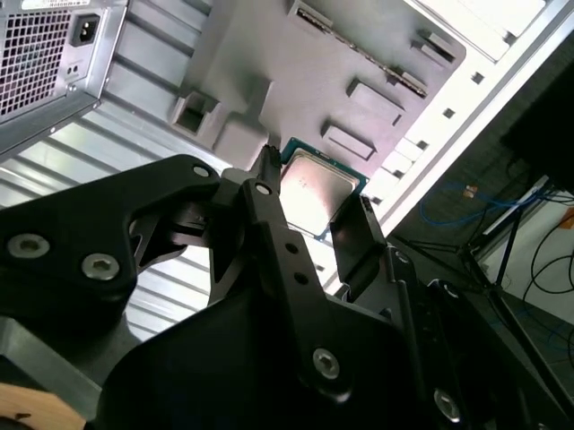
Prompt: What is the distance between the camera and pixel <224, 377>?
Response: 6.1 centimeters

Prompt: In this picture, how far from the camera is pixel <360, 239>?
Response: 13.6 centimeters

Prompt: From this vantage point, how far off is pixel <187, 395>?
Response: 5.6 centimeters

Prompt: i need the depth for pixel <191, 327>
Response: 6.6 centimeters

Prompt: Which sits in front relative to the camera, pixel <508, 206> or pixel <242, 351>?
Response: Pixel <242, 351>

